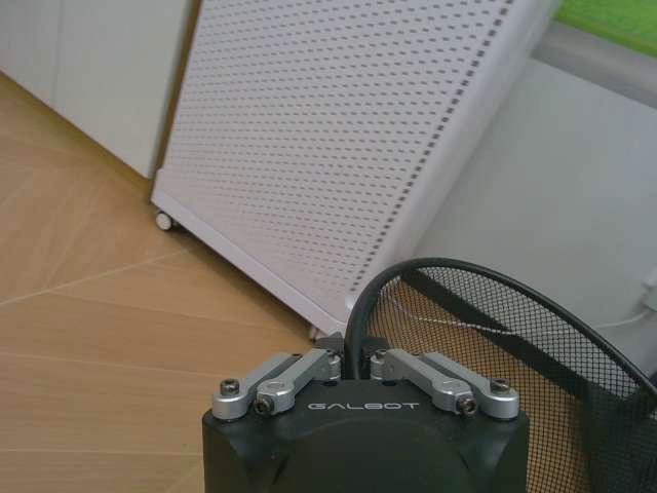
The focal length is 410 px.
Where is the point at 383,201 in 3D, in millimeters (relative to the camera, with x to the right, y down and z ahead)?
(91, -85, 680)

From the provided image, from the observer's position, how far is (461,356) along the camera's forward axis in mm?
1035

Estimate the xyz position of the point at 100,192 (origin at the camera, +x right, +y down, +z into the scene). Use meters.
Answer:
(-0.570, -0.149, 0.999)

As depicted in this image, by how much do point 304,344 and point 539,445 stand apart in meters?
0.561

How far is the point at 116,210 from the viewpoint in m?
0.964

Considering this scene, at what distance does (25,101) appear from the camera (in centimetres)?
123.5

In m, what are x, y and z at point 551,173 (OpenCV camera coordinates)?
(0.558, -0.199, 1.007)

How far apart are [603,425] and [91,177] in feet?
4.427

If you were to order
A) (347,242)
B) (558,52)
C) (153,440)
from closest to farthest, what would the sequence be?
(153,440) → (347,242) → (558,52)

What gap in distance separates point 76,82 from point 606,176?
133.7cm

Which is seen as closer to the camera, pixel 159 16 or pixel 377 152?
pixel 377 152

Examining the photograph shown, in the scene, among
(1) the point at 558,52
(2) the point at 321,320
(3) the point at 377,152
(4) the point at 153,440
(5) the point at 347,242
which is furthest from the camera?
(1) the point at 558,52

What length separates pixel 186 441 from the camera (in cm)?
57.0

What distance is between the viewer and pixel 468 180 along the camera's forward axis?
110.4 centimetres

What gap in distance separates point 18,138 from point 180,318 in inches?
29.61

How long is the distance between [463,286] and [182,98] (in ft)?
2.879

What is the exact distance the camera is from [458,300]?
1185 mm

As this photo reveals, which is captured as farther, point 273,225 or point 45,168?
point 45,168

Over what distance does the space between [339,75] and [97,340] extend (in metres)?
0.581

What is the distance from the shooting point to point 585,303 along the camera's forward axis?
1.039m

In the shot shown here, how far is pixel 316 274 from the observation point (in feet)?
2.550

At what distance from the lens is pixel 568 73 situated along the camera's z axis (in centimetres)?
94.2

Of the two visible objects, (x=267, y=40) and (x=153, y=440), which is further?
(x=267, y=40)
